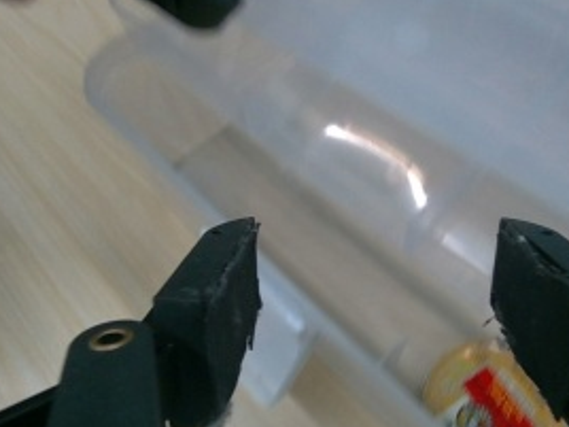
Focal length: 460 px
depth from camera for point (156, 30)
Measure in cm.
42.1 centimetres
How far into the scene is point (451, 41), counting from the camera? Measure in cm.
37.9 centimetres
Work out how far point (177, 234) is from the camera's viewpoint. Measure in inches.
12.3 inches
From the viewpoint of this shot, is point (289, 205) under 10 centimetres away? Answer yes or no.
no
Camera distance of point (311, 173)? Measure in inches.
12.8 inches
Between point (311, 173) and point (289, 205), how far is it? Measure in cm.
2.9 centimetres
